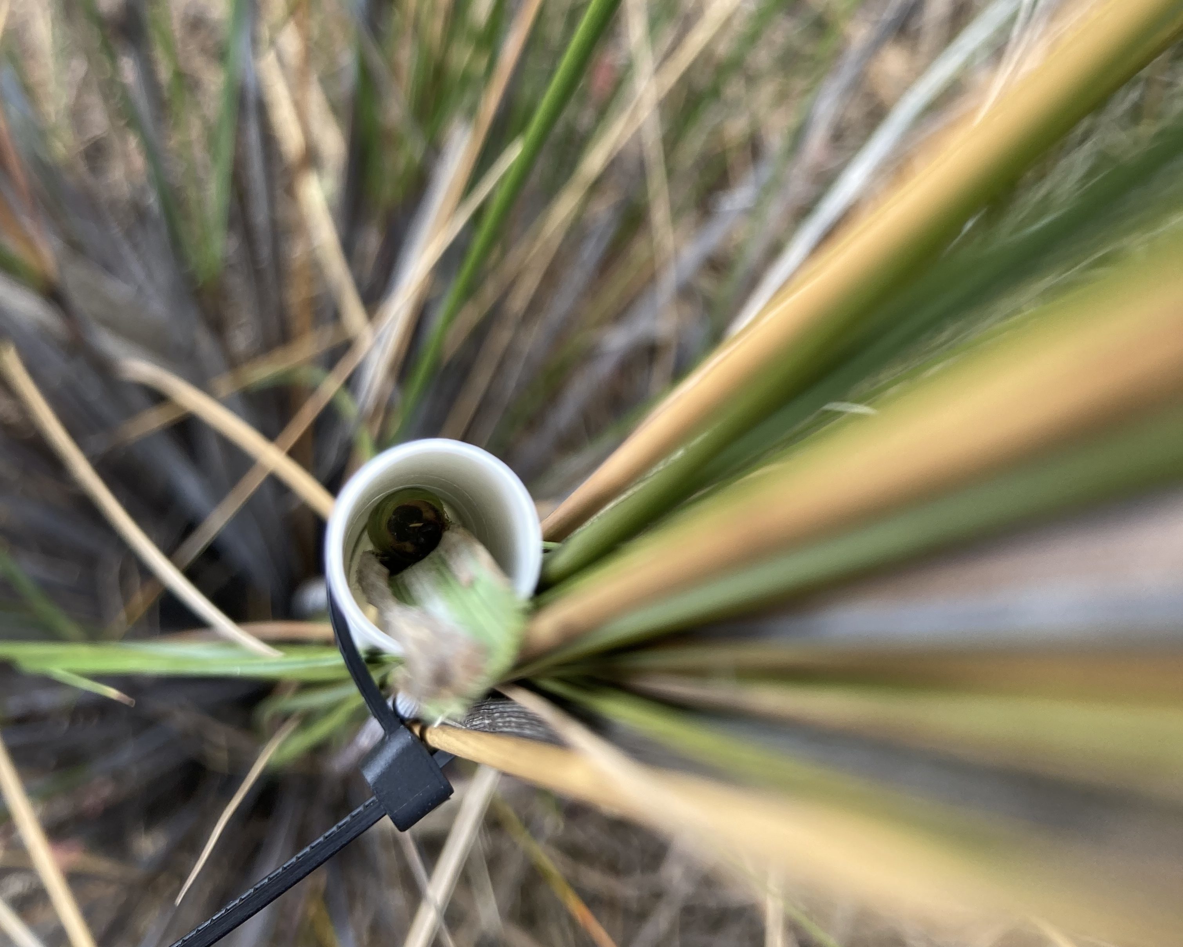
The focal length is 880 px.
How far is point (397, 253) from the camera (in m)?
0.168
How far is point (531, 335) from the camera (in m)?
0.190
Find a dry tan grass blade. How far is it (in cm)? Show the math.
Location: (322, 393)
Opposite edges: (134, 620), (520, 144)
Size in pixels = √((520 - 134)² + (620 - 144)²) = 613 px
Actual size ≈ 11.1 cm
Distance from the camera = focal length · actual size / size in pixels = 880 · 11.1 / 613 = 15.9 cm
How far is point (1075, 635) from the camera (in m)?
0.054
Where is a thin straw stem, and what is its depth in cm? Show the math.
Location: (232, 430)
Opposite edges: (125, 359), (331, 503)
Size in pixels = √((331 - 125)² + (503 - 359)²) = 251 px
Actual size ≈ 3.9 cm
Distance from the camera = focal length · actual size / size in pixels = 880 · 3.9 / 251 = 13.7 cm
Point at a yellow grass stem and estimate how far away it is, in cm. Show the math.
Location: (310, 195)
Opposite edges: (263, 53), (360, 337)
Size in pixels = √((360 - 263)² + (337 - 53)²) = 300 px
Actual size ≈ 5.4 cm
Distance from the camera = focal length · actual size / size in pixels = 880 · 5.4 / 300 = 15.8 cm
